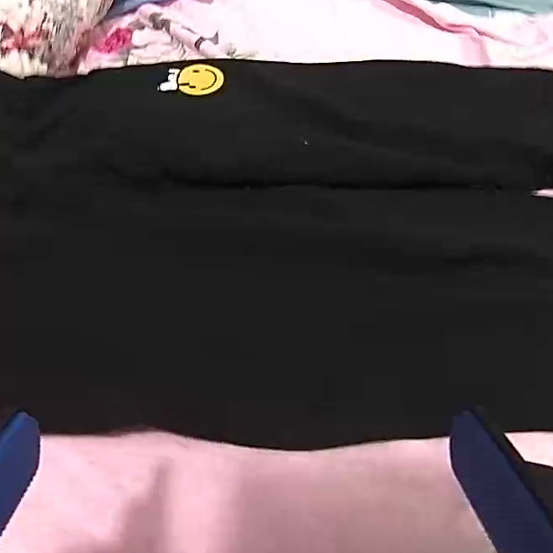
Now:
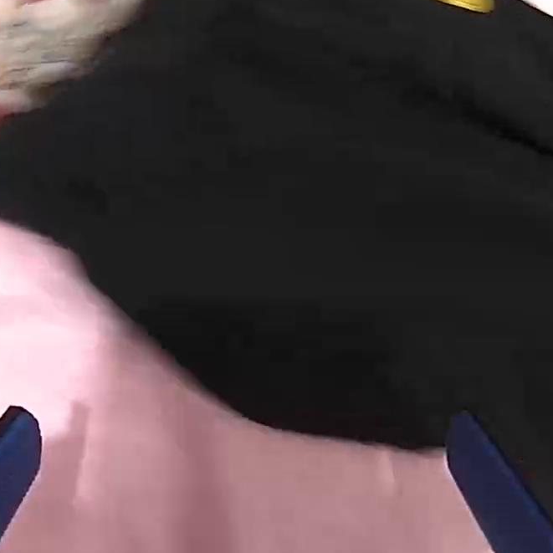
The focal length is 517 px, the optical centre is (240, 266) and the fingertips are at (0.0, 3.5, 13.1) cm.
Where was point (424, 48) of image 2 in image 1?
[174, 141]
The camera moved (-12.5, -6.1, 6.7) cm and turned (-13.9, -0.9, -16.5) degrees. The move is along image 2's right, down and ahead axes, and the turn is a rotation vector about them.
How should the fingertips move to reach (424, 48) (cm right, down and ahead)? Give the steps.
Match in image 1: (174, 141)
Lens distortion: too large to triangulate
Depth by eye ≈ 26.0 cm
Right of the camera ≈ 10.4 cm
Down from the camera ≈ -12.3 cm
From the fingertips = (right, down, depth) − fingertips = (10.4, -12.3, 26.0) − (0.0, 3.5, 13.1) = (10.4, -15.8, 12.9) cm
Would the fingertips close on that exact spot? no
